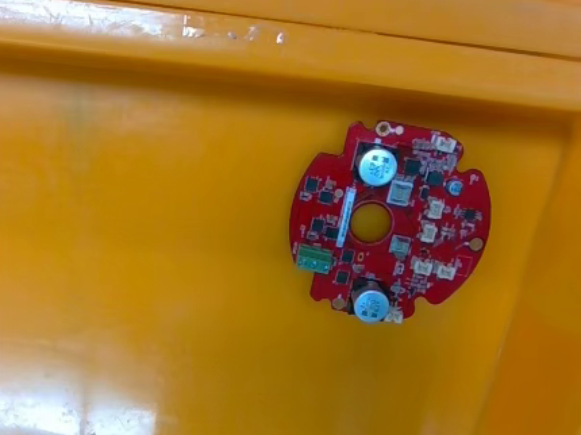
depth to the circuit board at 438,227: 24.3 centimeters
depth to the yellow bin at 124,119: 23.2 centimeters
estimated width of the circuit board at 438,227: 9.1 centimeters
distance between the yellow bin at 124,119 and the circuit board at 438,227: 14.9 centimeters
